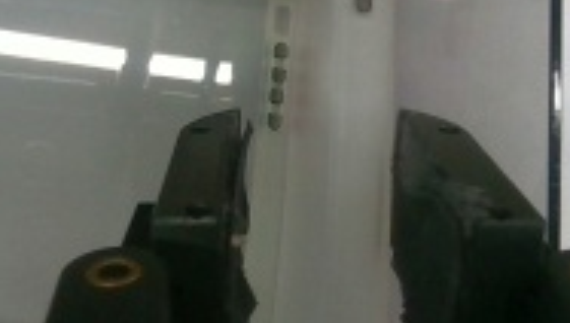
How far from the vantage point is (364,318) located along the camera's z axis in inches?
3.48

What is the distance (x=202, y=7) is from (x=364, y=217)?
0.115 m

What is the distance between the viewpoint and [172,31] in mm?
186

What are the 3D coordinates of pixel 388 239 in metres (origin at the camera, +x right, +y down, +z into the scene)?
(0.014, 0.011, 0.092)

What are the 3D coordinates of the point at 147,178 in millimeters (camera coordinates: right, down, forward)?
(-37, 4, 178)

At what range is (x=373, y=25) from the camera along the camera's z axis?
0.115 metres

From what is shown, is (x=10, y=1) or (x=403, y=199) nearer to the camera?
(x=403, y=199)

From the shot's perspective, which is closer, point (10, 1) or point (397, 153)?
point (397, 153)

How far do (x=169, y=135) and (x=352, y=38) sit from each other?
0.259 ft

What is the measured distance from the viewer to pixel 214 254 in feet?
0.249

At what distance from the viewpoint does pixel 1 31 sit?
181 millimetres

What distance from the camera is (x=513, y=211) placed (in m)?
0.076

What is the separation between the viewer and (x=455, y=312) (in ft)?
0.252

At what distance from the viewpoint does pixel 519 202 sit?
0.078 m

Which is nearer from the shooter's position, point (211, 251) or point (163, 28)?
point (211, 251)

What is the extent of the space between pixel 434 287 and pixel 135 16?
0.133 meters

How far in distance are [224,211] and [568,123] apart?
145 millimetres

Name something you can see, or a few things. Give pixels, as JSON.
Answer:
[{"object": "white phone", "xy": [333, 74]}]
